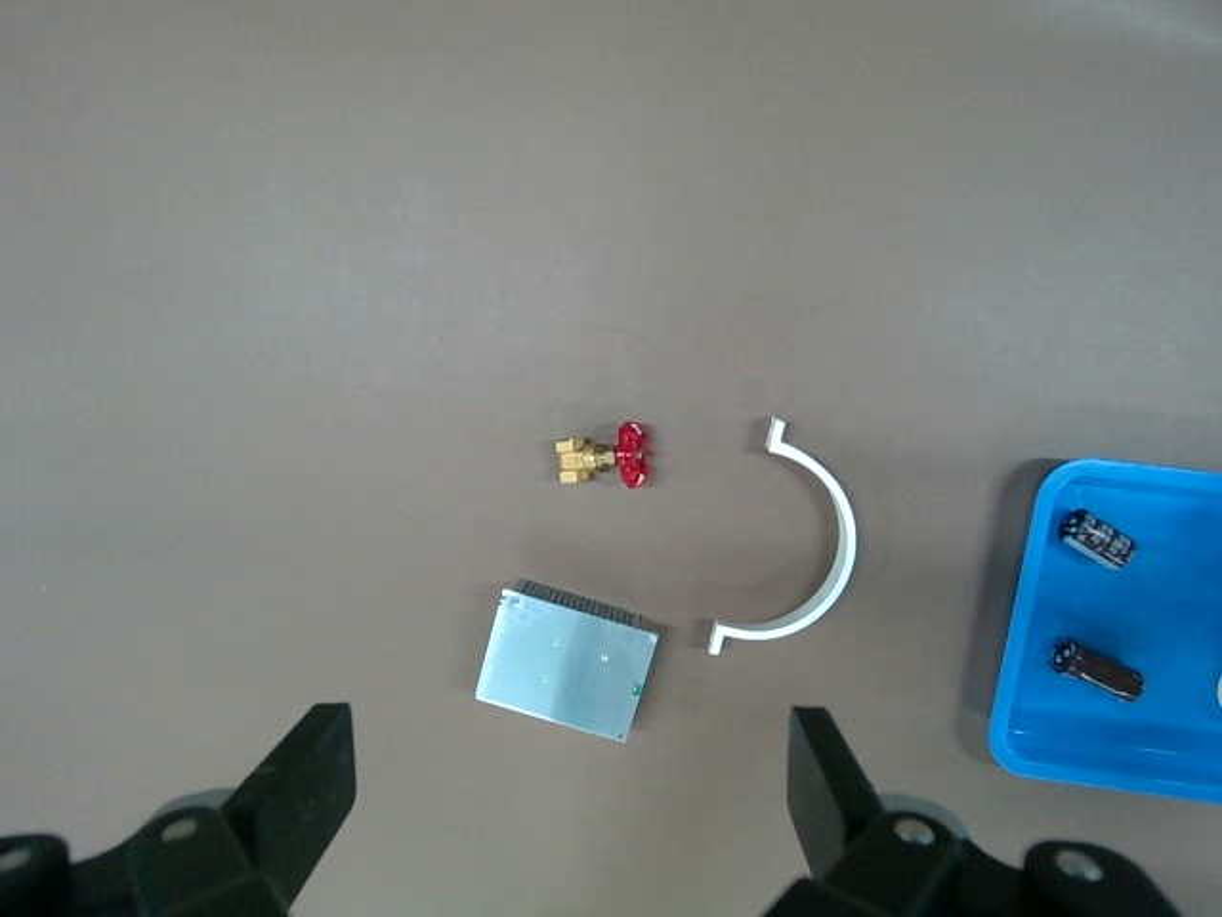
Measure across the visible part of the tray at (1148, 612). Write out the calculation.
Physical span: about 26.1 cm
Edge pixels: (1102, 786), (1141, 467)
Apparent span = sqrt((1141 - 1102)^2 + (786 - 467)^2) = 321 px
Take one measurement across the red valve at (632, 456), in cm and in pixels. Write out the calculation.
Physical span: about 5.0 cm
Edge pixels: (632, 423), (632, 488)
Apparent span = 488 - 423 = 65 px
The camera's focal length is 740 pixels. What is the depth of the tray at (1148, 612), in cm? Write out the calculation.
Distance = focal length * physical span / apparent span = 740 * 26.1 / 321 = 60.2 cm
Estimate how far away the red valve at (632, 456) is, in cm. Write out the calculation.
Distance = focal length * physical span / apparent span = 740 * 5.0 / 65 = 56.9 cm
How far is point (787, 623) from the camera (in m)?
0.602
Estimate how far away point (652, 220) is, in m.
0.583
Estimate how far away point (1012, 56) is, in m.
0.552
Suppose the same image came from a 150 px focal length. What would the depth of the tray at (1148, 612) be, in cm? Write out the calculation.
Distance = focal length * physical span / apparent span = 150 * 26.1 / 321 = 12.2 cm
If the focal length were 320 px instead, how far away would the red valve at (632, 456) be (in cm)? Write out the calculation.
Distance = focal length * physical span / apparent span = 320 * 5.0 / 65 = 24.6 cm
